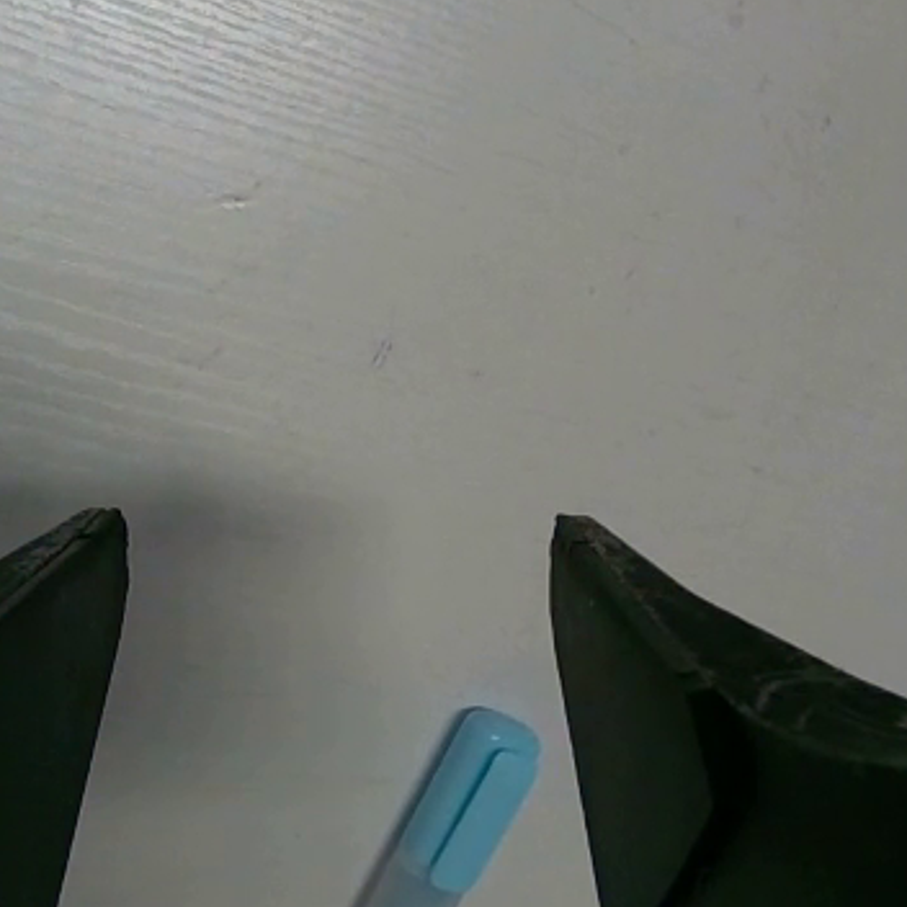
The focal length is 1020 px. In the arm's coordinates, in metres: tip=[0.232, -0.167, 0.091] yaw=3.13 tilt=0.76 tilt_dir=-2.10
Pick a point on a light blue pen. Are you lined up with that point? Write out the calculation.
Light blue pen: pixel (477, 787)
Spot straight below the gripper: (190, 420)
Offset right in the image: about 0.067 m
Offset up in the image: about -0.100 m
Image right, in the arm's axes = (cos(yaw), sin(yaw)) = (cos(3.13), sin(3.13)) = (-1.000, 0.012)
Image up, in the arm's axes = (-sin(yaw), cos(yaw)) = (-0.012, -1.000)
Move = offset right * image right + offset up * image up = 0.067 * (-1.000, 0.012) + (-0.100) * (-0.012, -1.000) = (-0.066, 0.101) m
New position = tip + move = (0.232, -0.167) + (-0.066, 0.101) = (0.166, -0.066) m
Distance to move = sqrt((-0.066)^2 + 0.101^2) = 0.121 m
Lined up (within 0.02 m)? 0.121 >= 0.02, so no
